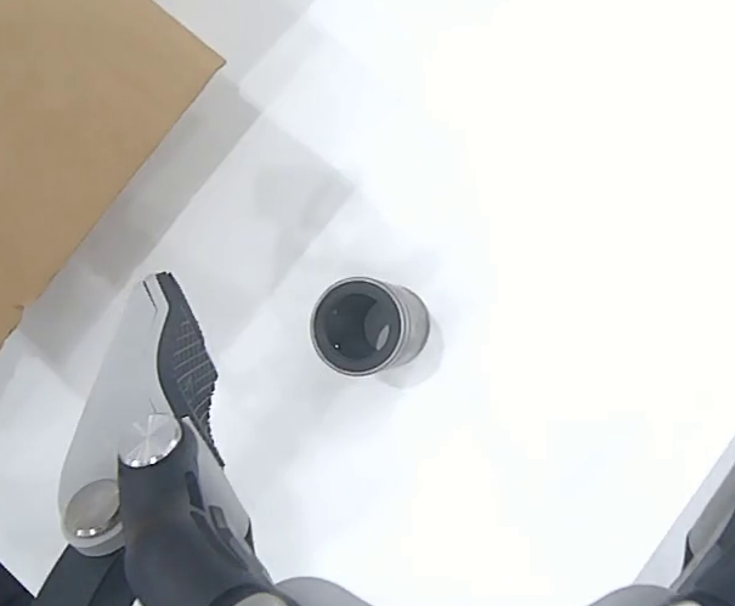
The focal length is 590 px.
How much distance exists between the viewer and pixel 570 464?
0.35 meters

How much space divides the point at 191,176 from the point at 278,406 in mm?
163

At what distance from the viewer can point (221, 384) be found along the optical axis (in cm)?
41.2

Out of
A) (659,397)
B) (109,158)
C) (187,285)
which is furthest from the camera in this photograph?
(187,285)

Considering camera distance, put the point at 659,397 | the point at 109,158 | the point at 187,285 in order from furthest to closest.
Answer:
the point at 187,285 → the point at 659,397 → the point at 109,158

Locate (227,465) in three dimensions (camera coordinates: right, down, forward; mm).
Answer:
(-83, 102, 410)

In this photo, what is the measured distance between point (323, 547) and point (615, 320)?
221 mm

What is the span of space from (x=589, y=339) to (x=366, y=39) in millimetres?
244

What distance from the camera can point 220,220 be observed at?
41.4 centimetres

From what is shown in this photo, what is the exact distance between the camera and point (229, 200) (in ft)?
1.35

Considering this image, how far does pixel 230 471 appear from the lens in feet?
1.34

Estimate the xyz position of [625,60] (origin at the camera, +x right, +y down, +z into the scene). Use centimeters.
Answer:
(16.1, -14.8, 33.9)

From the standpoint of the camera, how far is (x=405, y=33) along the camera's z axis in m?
0.38

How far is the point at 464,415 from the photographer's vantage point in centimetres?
37.0

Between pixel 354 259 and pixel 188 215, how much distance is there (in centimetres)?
11.8

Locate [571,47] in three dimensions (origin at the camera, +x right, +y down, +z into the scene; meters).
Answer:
(0.128, -0.158, 0.348)

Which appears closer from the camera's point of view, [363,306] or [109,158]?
[109,158]

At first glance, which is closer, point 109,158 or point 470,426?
point 109,158

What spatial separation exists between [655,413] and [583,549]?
87mm

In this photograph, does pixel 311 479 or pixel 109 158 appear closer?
pixel 109 158

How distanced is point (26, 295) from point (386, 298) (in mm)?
158

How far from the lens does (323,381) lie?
394 millimetres

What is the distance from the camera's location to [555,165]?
0.35 m
